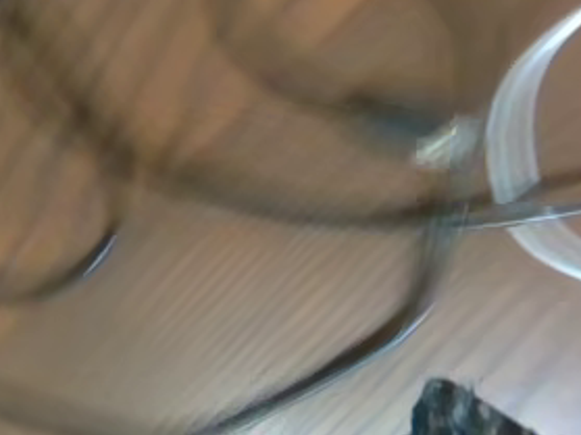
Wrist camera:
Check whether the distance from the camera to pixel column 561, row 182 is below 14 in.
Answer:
Yes
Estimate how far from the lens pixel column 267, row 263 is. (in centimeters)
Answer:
28.5 cm or so.
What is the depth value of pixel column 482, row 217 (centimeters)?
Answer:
27.8 cm, roughly.
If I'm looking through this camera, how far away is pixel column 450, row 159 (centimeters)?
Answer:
Its depth is about 27.6 cm.
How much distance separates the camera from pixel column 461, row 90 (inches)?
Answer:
Around 10.7 in.
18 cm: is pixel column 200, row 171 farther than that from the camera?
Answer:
Yes
